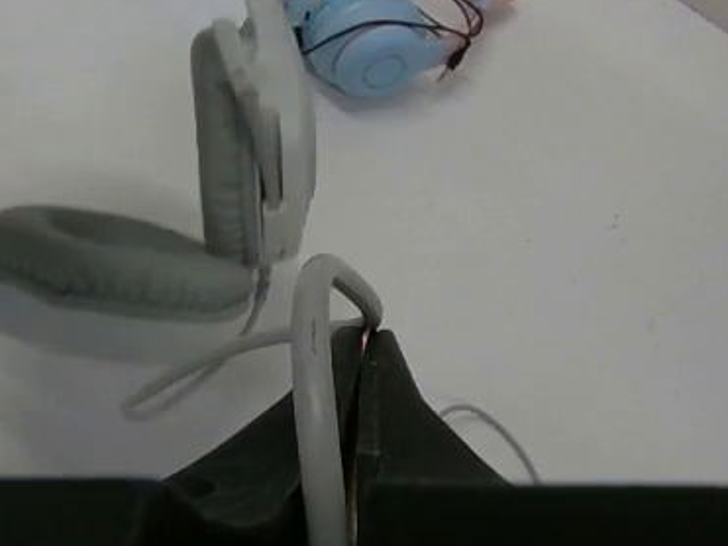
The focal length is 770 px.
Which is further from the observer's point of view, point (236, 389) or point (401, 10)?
point (401, 10)

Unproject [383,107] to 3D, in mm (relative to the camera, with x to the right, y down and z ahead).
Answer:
(16, -131, 605)

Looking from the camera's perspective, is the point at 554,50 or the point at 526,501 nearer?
the point at 526,501

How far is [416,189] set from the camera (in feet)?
1.913

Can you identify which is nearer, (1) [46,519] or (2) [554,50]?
(1) [46,519]

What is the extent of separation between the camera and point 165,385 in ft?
1.572

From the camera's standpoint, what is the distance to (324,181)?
0.565 metres

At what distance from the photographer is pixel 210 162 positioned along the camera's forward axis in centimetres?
33.2

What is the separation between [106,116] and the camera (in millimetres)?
538

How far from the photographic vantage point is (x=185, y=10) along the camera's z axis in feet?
1.932

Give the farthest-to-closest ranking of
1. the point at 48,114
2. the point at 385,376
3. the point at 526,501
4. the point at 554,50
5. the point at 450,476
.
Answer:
the point at 554,50
the point at 48,114
the point at 385,376
the point at 450,476
the point at 526,501

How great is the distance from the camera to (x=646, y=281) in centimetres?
61.0

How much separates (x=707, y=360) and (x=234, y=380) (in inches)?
14.43

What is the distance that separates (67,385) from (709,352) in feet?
1.537

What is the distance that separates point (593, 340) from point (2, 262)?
41.6cm

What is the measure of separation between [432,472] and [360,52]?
495 mm

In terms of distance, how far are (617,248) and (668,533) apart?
61.4cm

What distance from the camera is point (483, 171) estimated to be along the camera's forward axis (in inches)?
23.91

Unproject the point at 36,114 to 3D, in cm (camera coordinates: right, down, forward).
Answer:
(-22.1, -10.7, 52.4)

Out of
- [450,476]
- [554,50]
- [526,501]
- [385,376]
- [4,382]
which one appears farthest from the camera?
[554,50]

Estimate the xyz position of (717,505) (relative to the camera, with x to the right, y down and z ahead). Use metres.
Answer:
(0.015, 0.010, 0.033)

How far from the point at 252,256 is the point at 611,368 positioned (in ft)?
1.109

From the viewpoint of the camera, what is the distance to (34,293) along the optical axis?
308 mm
